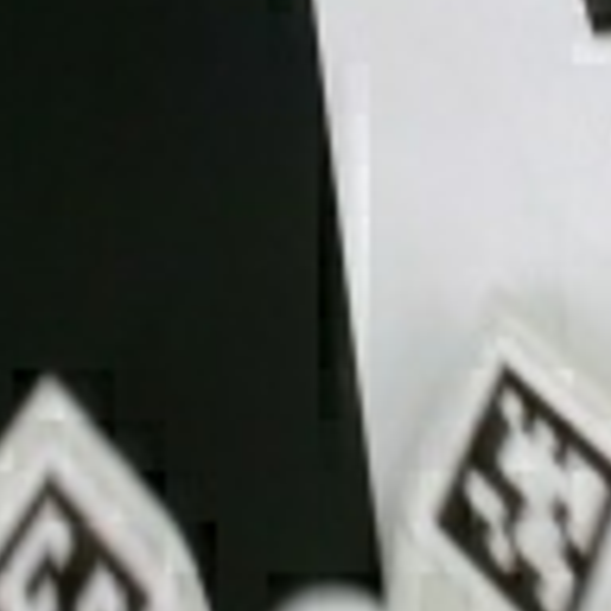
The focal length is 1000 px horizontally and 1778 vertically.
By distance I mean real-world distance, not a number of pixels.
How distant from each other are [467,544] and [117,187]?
7.6cm

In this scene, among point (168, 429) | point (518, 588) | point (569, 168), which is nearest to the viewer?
point (518, 588)

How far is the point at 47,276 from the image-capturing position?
16.8 centimetres

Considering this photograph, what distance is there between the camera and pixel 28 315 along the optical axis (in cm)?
16.5

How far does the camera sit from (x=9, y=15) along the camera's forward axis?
19.6 centimetres

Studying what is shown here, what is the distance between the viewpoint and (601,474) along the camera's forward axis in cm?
13.6

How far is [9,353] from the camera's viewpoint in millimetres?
162

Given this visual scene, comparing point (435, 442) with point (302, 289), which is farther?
point (302, 289)

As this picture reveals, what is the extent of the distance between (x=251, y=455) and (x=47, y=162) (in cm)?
5.3

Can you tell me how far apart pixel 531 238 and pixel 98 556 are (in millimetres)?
78

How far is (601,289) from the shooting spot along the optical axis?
16.4 cm

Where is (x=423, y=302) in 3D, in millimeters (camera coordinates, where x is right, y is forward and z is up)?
(19, 164, 0)

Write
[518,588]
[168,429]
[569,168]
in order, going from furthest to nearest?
1. [569,168]
2. [168,429]
3. [518,588]

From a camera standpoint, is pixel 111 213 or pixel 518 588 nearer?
pixel 518 588

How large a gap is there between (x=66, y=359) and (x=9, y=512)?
2.7cm

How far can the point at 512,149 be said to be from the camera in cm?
17.7

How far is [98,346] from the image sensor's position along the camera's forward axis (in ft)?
0.532

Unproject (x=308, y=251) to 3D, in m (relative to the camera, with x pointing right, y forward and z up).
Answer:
(0.001, 0.169, 0.005)

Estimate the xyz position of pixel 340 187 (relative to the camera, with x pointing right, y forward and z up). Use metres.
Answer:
(0.006, 0.175, 0.012)

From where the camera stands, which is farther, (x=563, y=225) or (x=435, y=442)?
(x=563, y=225)

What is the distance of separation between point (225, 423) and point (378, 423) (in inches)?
0.93

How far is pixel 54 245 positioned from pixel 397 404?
61 mm

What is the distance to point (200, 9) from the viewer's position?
195mm
